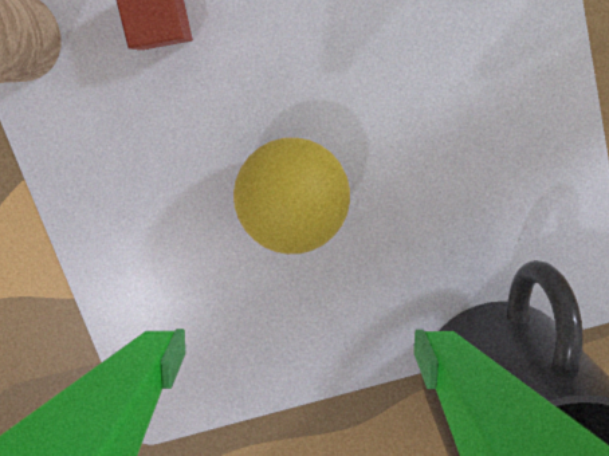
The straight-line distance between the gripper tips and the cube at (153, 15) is 16.1 centimetres.
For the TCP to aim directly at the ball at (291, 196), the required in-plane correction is 0.4 centimetres to the left and 1.8 centimetres up.
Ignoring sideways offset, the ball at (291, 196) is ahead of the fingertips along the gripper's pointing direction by 9.2 centimetres.
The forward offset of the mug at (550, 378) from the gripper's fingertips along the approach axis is 6.6 centimetres.
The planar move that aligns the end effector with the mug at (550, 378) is 9.8 centimetres to the right and 5.0 centimetres down.
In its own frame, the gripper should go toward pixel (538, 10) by 11.0 centimetres to the right and 9.3 centimetres up.
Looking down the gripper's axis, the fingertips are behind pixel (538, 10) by 14.4 centimetres.
